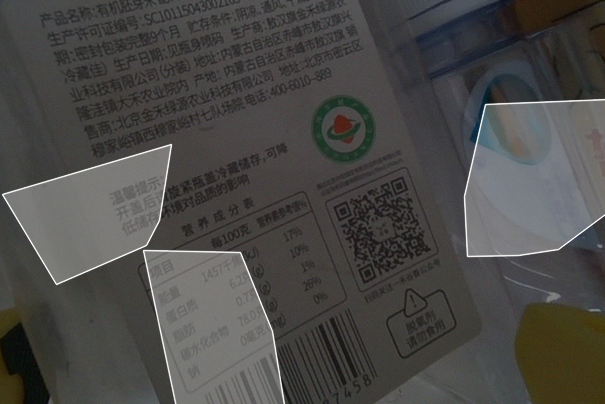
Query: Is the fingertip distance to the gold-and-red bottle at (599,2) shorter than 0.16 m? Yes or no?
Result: Yes.
